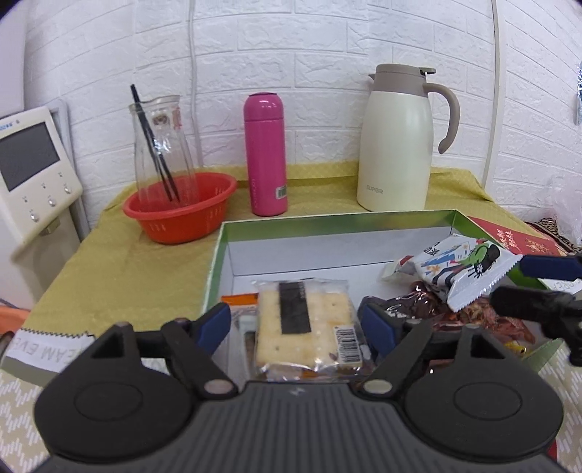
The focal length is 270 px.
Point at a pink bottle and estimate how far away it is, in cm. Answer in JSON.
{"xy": [263, 107], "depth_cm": 36.3}
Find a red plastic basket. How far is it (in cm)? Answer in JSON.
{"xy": [192, 222], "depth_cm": 34.3}
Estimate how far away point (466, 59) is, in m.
0.413
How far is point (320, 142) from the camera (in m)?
0.487
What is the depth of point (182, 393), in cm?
5.4
